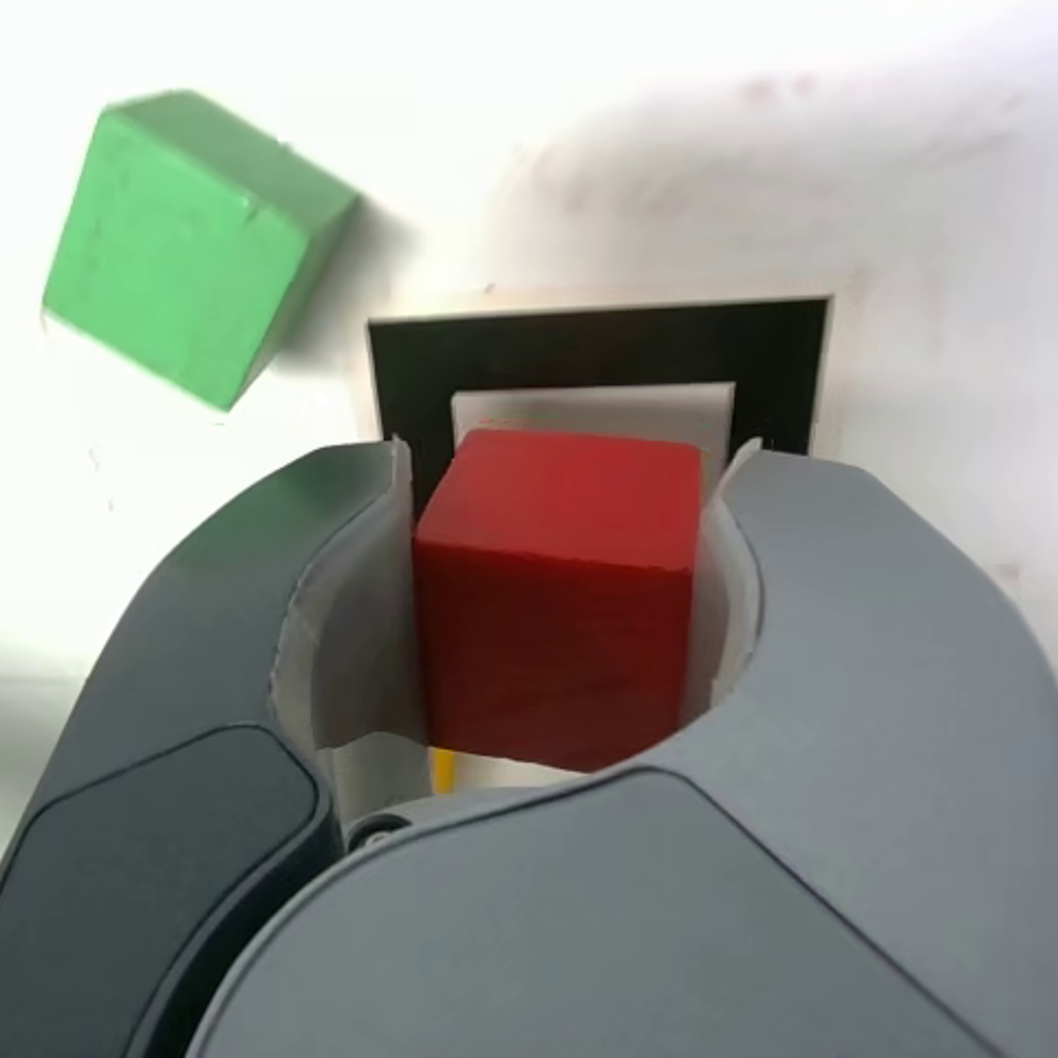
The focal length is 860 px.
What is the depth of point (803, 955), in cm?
5.1
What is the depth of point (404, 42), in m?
0.16
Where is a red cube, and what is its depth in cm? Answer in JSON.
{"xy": [558, 594], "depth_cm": 11.6}
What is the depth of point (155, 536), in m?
0.23
